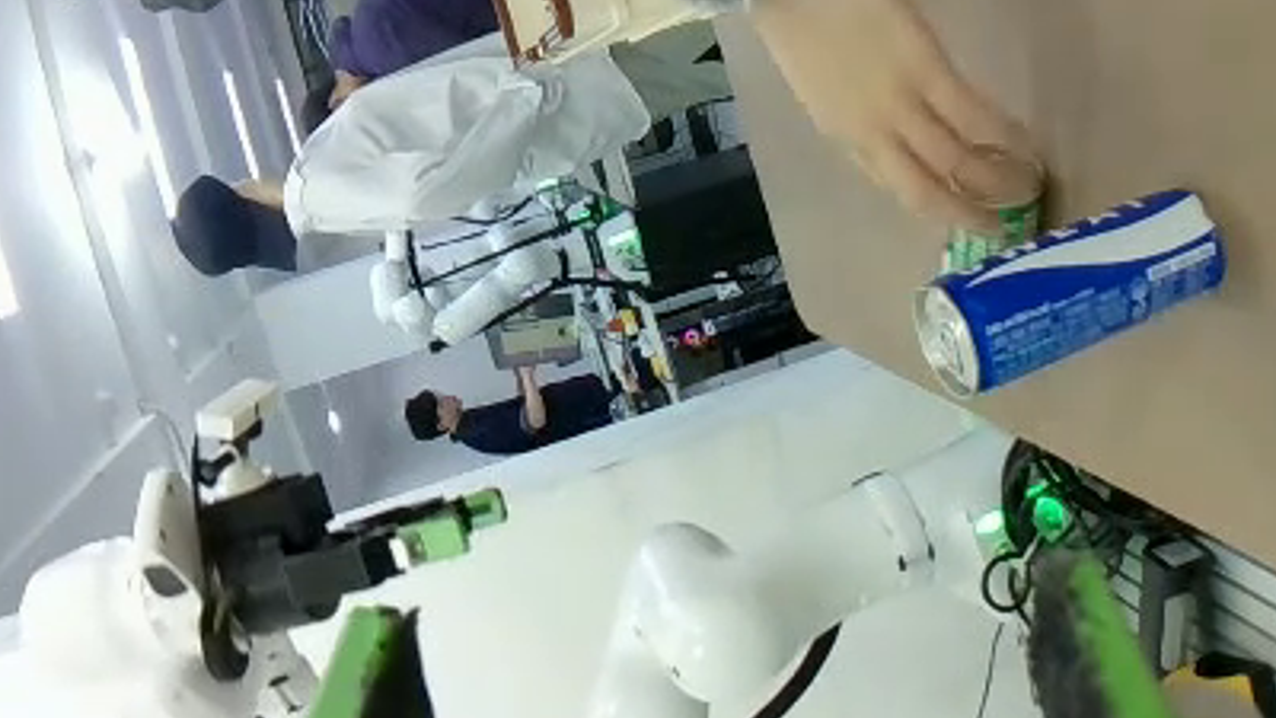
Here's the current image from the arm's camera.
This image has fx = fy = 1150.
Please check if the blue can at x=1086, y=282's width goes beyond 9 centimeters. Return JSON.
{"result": false}
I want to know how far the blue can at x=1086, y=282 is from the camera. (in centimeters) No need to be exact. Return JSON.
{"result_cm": 46}
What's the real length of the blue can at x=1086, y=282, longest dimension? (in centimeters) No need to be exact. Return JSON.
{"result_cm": 14}
